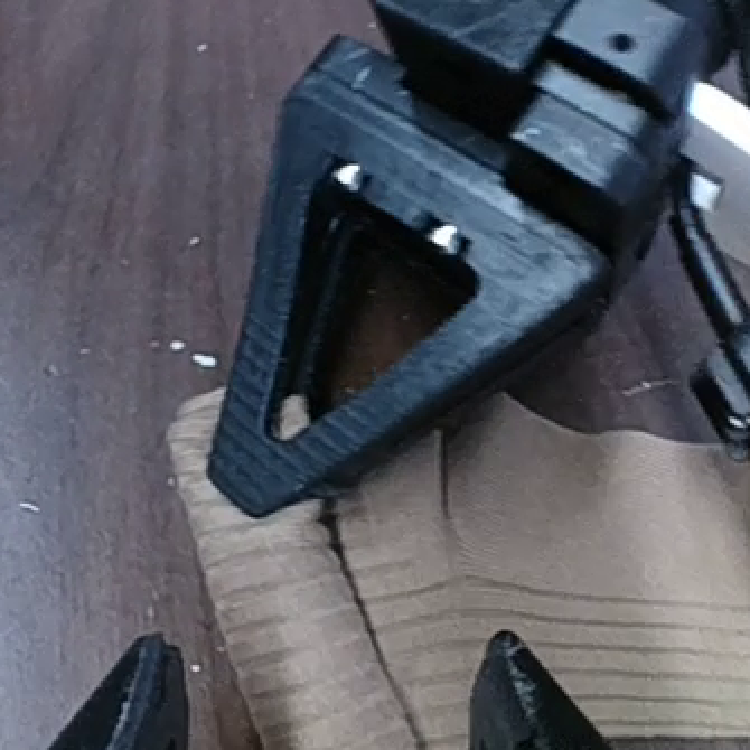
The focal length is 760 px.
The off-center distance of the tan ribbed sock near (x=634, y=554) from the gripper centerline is 2.9 in to the right.
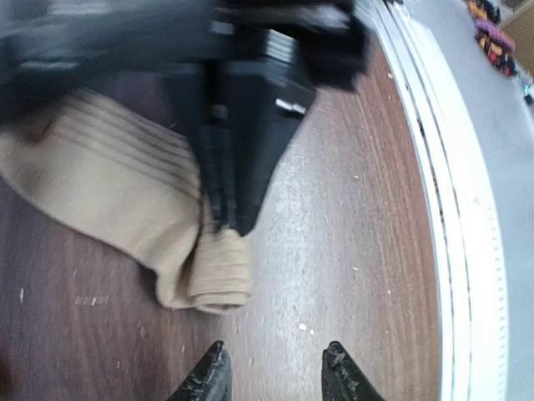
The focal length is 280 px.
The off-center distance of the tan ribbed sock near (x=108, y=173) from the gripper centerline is 3.6 in to the left.
